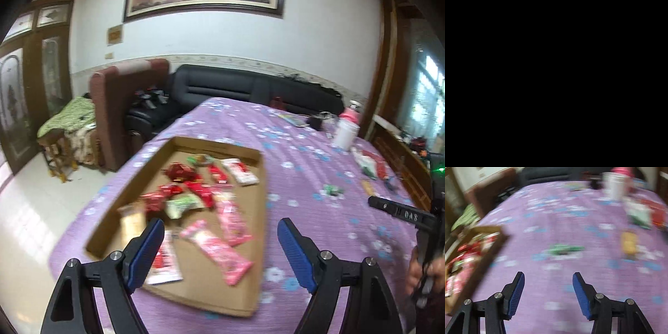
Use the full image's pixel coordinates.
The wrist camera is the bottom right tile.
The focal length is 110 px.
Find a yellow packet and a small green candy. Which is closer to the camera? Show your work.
Yellow packet: pixel (628, 244), depth ≈ 20.1 cm
Small green candy: pixel (564, 249), depth ≈ 24.7 cm
Depths: 20.1 < 24.7
Closer: yellow packet
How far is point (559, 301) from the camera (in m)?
0.172
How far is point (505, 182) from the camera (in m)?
1.393
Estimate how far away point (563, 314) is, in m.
0.154
